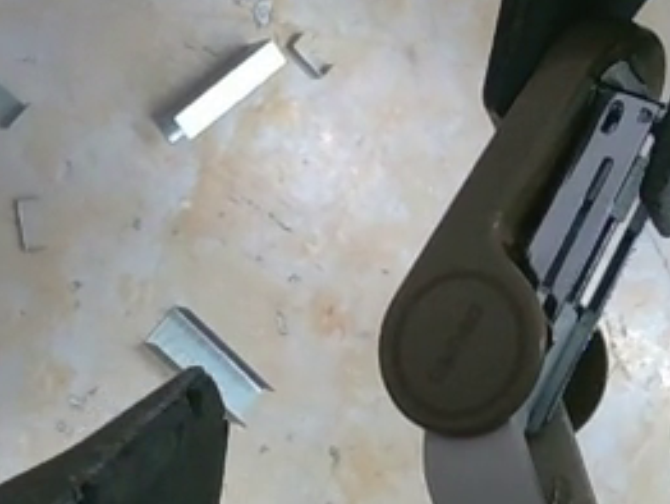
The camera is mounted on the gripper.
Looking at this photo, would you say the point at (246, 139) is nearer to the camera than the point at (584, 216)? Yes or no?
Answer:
No.
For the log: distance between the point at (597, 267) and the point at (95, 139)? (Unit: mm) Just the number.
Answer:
152
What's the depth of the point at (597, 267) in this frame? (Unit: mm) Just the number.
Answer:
142
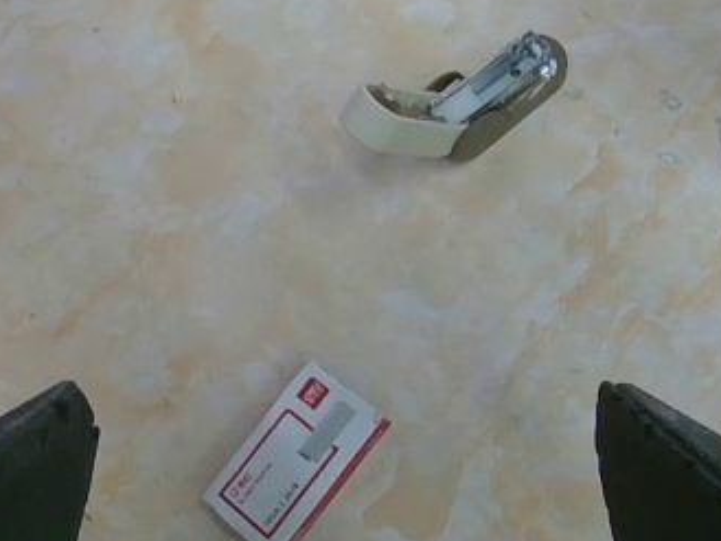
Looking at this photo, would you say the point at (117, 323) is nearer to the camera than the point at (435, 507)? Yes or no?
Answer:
No.
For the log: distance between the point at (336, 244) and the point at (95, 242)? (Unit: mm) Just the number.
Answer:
110
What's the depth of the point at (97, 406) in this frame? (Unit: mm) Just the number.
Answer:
355
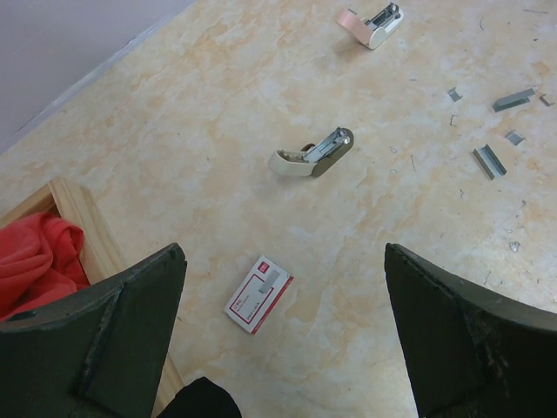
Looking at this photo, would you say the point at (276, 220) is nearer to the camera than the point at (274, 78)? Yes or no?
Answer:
Yes.
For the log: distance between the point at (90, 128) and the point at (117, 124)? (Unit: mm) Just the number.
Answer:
47
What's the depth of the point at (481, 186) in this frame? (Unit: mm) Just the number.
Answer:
329
